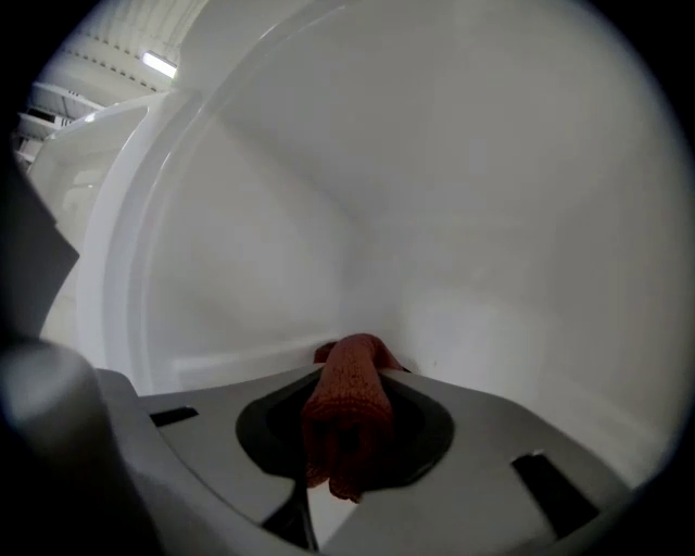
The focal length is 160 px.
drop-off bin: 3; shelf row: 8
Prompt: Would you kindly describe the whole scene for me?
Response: The camera looks into a smooth, pale container, with a piece of reddish fabric near the grey gripper at the bottom of the view. Another pale container is partly visible on the left, and a bright ceiling light shines at the upper left.

Prompt: So which is further, pixel <342, 391> or pixel <419, 266>?
Response: pixel <419, 266>

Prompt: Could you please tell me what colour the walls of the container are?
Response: The walls of the container are white.

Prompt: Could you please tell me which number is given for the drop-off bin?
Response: Drop-off bin 3.

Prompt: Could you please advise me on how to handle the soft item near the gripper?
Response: Please grip it gently but securely by a thick fold, and lift it slowly so it doesn't snag or slip.

Prompt: Range to pixel <445, 311>?
Response: 13.1cm

Prompt: Straight-line distance, the red knitted cloth near <349, 419> to pixel <376, 335>?
Response: 10.6cm

Prompt: Given the red knitted cloth near <349, 419> and pixel <376, 335>, return the one farther from the camera.
Response: pixel <376, 335>

